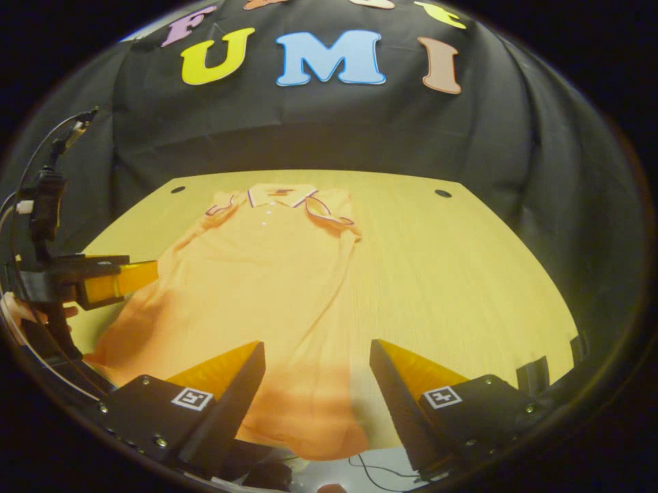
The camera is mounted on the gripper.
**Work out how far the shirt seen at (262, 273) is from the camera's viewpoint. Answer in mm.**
310

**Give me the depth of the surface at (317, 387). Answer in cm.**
18.1

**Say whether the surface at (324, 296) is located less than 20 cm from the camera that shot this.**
Nope.

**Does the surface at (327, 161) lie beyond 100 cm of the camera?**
Nope.

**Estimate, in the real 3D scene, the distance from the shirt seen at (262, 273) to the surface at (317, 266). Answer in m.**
0.082

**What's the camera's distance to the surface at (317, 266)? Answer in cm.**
32.7

